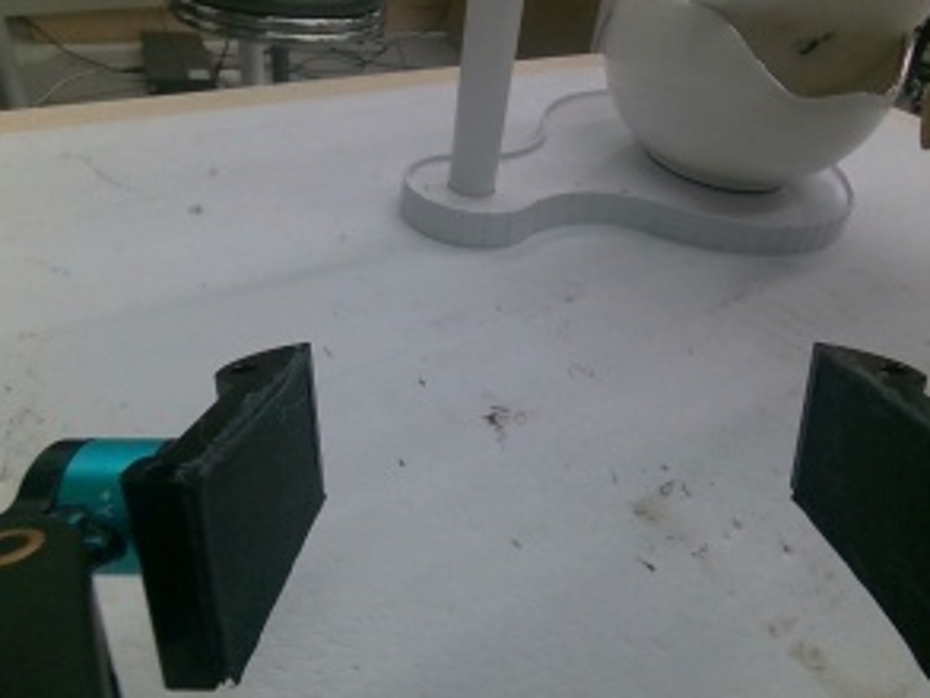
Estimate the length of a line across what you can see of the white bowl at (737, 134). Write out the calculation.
Real span: about 12.1 cm
Edges: (607, 78), (877, 122)
Apparent span = sqrt((877 - 607)^2 + (122 - 78)^2) = 274 px
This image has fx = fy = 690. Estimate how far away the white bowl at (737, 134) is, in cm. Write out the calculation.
Depth = focal length * real span / apparent span = 690 * 12.1 / 274 = 30.5 cm
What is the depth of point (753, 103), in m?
0.284
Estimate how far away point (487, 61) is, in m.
0.259
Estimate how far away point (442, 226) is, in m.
0.279
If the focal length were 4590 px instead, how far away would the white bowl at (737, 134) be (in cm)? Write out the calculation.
Depth = focal length * real span / apparent span = 4590 * 12.1 / 274 = 202.7 cm
